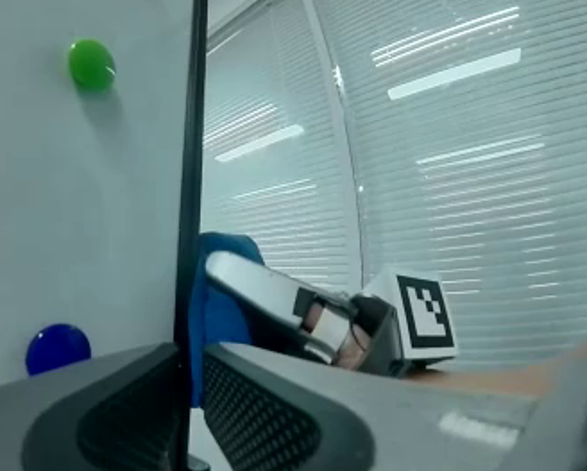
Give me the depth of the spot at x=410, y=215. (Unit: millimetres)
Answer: Roughly 623 millimetres.
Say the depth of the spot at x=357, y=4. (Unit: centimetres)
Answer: Roughly 67.6 centimetres.
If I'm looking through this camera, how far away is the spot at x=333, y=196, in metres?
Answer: Roughly 0.713 metres.
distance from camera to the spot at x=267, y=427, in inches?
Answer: Roughly 3.0 inches.
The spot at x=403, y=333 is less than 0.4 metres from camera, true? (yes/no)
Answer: Yes.
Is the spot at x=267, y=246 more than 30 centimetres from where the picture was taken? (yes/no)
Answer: Yes.
